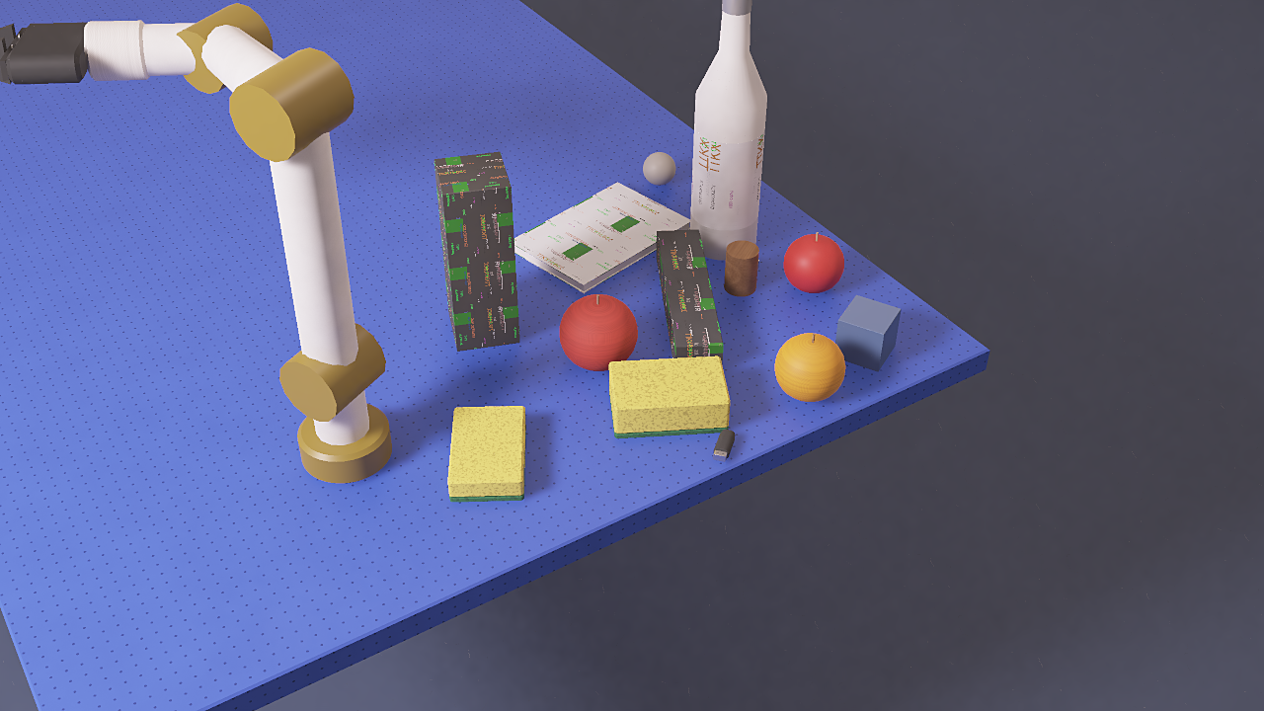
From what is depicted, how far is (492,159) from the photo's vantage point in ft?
4.390

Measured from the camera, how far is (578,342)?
4.405 feet

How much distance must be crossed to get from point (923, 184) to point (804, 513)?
1031 millimetres

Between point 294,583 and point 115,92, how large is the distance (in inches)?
37.57

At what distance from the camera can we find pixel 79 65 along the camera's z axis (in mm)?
1248

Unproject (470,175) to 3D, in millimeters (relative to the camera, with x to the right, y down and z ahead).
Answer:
(-155, -173, 1315)

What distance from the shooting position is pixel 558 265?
59.44 inches

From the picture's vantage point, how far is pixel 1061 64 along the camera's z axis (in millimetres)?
3320

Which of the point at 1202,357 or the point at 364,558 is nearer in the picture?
the point at 364,558

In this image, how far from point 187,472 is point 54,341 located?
0.269 meters

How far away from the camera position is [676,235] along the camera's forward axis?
1.512m

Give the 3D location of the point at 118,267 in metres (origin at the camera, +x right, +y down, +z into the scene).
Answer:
(-0.570, -0.098, 1.520)

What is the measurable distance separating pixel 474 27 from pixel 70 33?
778 mm

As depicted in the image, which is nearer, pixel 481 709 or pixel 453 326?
pixel 453 326

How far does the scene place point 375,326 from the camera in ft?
4.726

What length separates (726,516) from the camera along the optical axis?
6.982 feet

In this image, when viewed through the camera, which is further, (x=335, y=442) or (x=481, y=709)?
(x=481, y=709)
